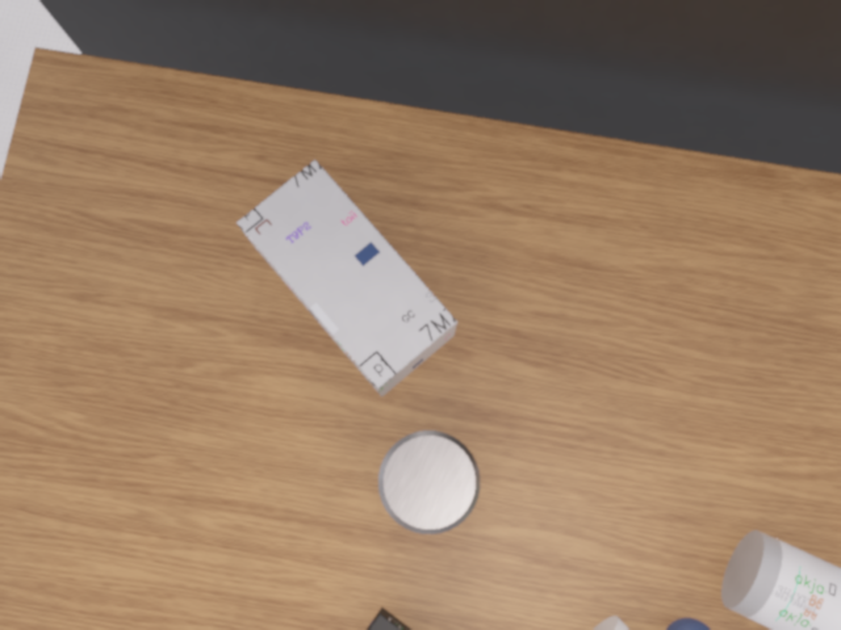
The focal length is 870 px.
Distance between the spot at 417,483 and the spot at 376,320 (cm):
13.3
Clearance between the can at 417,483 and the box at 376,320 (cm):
4.3
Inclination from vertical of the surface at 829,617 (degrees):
78
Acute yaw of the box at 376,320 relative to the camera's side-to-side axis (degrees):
49
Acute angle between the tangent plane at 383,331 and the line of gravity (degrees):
90
